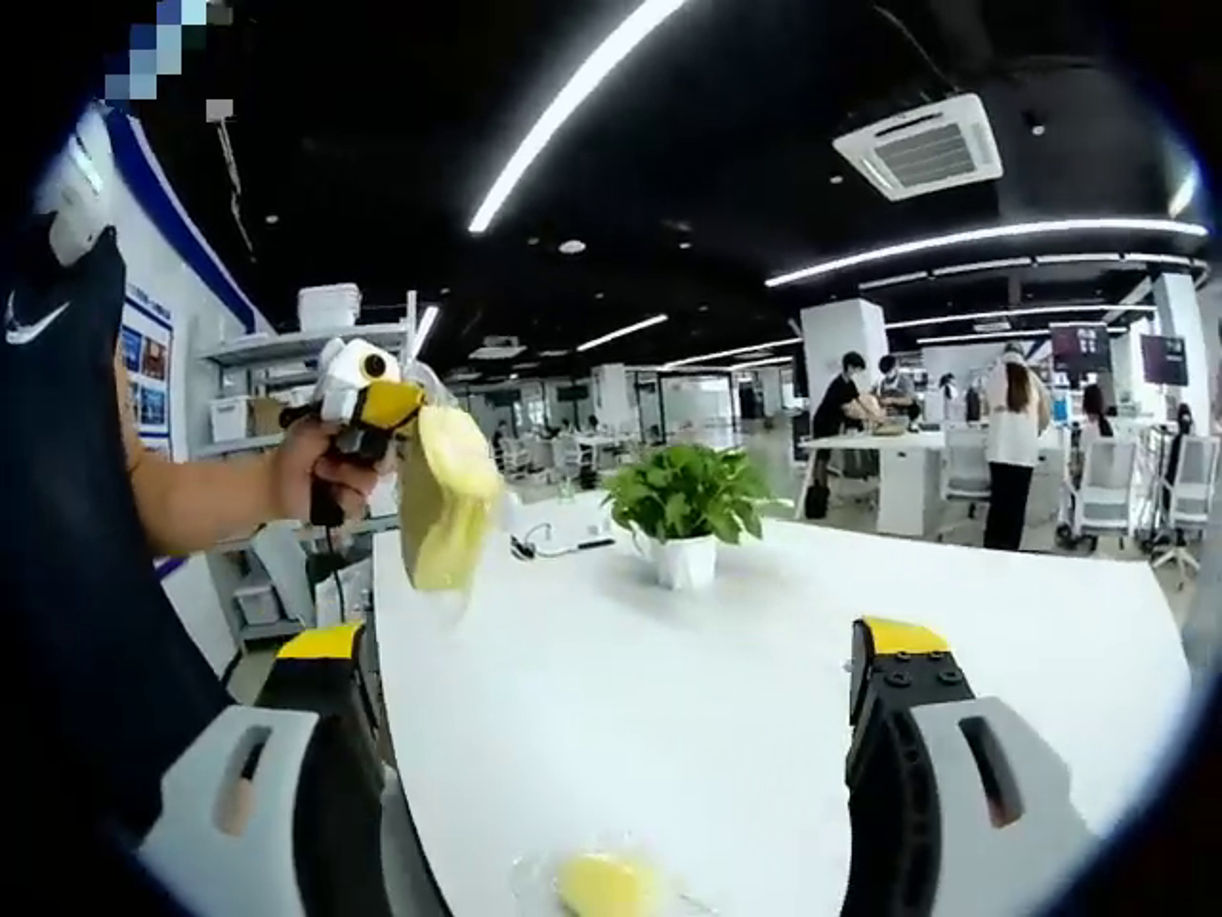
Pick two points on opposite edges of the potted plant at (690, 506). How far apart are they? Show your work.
Real span: about 27.5 cm
Opposite edges: (647, 539), (750, 463)
Span in pixels = sqrt((750 - 647)^2 + (539 - 463)^2) = 128 px
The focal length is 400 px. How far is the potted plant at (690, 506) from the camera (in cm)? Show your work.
Distance from the camera = focal length * real span / span in pixels = 400 * 27.5 / 128 = 85.9 cm
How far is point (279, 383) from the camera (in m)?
2.416
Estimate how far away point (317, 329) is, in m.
1.742
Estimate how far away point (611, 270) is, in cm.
381.9
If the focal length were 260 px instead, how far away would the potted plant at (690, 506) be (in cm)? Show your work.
Distance from the camera = focal length * real span / span in pixels = 260 * 27.5 / 128 = 55.9 cm
